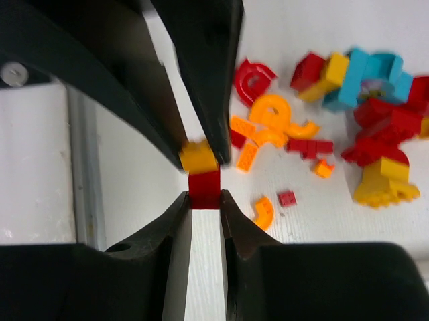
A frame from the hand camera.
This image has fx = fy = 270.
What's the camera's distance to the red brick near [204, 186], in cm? roughly 13 cm
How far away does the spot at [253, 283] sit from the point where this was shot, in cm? roughly 3 cm
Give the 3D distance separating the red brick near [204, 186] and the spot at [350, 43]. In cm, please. roughly 32 cm
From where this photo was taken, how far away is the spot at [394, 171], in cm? roughly 28 cm
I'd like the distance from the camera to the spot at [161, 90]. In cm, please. roughly 12 cm
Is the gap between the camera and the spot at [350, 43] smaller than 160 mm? no
